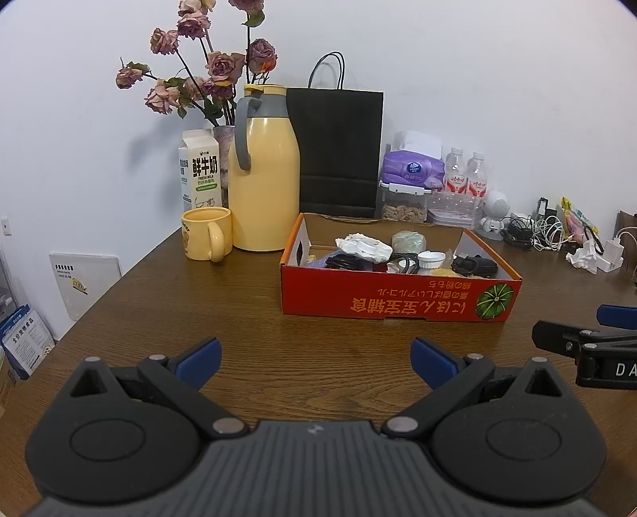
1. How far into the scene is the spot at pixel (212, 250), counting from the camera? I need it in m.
0.474 metres
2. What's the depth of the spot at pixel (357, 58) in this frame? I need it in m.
0.614 metres
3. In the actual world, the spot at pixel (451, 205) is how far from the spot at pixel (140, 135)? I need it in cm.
90.6 centimetres
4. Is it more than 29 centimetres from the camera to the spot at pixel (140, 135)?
yes
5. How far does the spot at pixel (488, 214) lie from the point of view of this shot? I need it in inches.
28.7 inches
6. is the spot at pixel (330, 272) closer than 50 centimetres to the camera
yes
